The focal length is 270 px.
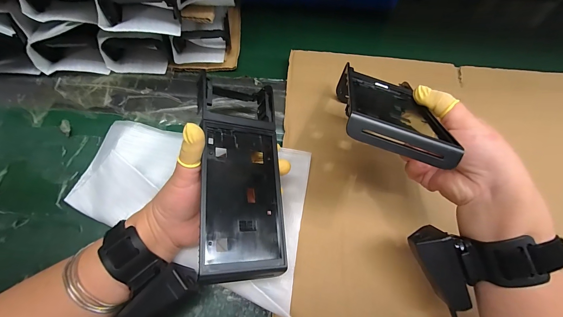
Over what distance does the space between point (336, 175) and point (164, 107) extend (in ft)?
0.83

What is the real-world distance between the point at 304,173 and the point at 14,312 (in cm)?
29.4

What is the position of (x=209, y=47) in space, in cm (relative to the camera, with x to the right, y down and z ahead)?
(-10.6, -16.4, 39.9)

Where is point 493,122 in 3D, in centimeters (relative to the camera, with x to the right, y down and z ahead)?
(46.5, -8.0, 59.4)

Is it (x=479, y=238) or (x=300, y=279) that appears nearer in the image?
(x=479, y=238)

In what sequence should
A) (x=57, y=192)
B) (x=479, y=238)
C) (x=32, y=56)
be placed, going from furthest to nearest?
(x=32, y=56), (x=57, y=192), (x=479, y=238)

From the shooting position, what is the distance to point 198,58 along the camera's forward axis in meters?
0.41

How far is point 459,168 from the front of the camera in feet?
0.77

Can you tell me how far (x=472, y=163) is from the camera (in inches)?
8.93

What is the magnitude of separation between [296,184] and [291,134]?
0.237ft

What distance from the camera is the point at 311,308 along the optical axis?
27.9 centimetres

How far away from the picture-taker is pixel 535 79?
1.718 ft

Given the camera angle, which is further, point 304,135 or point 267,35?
point 267,35

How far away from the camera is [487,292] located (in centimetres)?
23.1

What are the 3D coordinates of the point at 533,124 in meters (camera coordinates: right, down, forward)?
(0.513, -0.068, 0.551)

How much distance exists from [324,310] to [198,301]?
133mm

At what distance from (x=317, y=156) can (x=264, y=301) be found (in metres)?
0.18

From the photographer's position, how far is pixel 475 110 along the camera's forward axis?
0.60 metres

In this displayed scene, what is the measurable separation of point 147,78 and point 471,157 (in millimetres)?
409

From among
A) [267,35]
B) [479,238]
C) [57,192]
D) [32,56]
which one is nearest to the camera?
[479,238]

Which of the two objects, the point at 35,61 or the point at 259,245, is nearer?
the point at 259,245

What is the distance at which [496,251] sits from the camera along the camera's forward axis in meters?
0.21

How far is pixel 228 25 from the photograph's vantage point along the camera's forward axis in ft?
1.45
